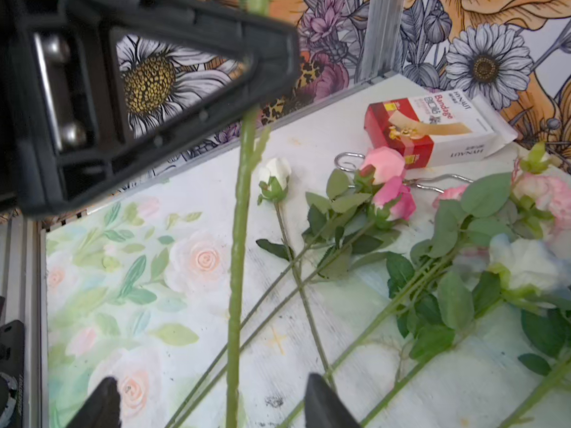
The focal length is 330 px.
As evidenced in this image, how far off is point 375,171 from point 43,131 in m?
0.44

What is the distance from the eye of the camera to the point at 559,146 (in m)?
0.54

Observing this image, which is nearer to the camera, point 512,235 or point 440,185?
point 512,235

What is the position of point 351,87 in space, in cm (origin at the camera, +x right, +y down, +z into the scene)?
(12.7, -24.6, 72.6)

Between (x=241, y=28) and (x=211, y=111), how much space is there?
2.3 cm

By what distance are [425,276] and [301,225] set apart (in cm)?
15.6

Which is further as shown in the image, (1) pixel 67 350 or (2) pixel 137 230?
(2) pixel 137 230

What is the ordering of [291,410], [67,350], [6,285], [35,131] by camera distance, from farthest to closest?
[6,285], [67,350], [291,410], [35,131]

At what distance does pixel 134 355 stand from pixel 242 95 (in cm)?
37.4

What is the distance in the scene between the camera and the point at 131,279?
42.6 centimetres

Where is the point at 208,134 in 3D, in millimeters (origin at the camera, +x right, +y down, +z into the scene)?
(-23, -22, 94)

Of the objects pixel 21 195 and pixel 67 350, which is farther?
pixel 67 350

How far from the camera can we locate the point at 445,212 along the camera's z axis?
0.44 meters

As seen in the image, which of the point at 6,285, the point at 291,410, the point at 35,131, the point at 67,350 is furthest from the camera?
the point at 6,285

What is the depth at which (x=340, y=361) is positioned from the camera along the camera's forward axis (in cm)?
37.4

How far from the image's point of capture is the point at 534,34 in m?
0.49

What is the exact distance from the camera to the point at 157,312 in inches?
15.81

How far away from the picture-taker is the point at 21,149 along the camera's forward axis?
0.238 feet

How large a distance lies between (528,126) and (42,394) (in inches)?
28.40

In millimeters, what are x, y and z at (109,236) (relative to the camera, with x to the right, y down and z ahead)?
(-272, 34, 468)

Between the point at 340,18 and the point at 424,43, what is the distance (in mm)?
146

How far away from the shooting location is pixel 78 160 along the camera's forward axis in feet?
0.25

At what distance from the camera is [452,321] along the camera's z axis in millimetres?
378
